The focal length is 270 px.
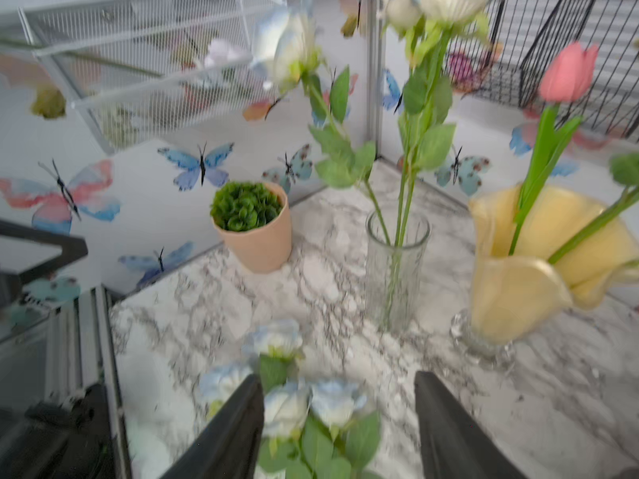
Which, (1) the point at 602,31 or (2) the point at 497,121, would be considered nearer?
(1) the point at 602,31

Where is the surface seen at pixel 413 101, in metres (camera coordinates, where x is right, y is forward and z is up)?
(0.091, 0.249, 0.122)

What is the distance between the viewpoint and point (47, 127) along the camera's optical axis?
0.419 meters

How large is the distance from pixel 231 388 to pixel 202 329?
16.5 cm

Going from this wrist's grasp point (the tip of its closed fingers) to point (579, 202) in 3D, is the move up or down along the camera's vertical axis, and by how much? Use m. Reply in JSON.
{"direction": "up", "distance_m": 0.086}

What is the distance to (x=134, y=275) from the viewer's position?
0.607m

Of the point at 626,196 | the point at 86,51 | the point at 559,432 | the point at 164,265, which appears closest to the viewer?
the point at 626,196

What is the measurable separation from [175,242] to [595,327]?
2.622 feet

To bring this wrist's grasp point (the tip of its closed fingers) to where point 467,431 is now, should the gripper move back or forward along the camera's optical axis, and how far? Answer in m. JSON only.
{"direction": "back", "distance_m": 0.029}

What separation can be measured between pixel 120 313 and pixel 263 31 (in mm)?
522

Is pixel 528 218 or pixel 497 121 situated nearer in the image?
pixel 528 218

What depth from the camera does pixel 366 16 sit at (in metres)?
0.582

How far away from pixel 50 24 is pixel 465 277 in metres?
0.676

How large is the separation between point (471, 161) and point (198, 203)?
600 millimetres

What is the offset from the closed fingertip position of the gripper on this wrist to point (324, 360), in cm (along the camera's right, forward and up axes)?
(0.4, 32.1, -12.4)

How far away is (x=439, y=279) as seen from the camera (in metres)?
0.484

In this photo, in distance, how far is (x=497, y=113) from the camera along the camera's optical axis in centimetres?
47.5

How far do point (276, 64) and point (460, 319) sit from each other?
41.9 cm

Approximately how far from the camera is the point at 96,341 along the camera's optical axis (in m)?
0.484

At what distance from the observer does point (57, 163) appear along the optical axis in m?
0.445

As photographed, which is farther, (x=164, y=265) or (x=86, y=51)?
(x=164, y=265)

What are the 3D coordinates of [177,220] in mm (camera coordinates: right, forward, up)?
(-308, 602, 39)

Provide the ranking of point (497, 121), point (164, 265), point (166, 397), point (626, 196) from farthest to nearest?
point (164, 265), point (497, 121), point (166, 397), point (626, 196)

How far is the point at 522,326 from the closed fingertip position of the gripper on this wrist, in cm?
27.8

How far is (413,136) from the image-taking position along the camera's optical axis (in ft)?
0.866

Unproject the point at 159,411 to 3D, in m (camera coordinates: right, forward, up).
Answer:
(-0.230, 0.400, -0.231)

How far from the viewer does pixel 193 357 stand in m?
0.446
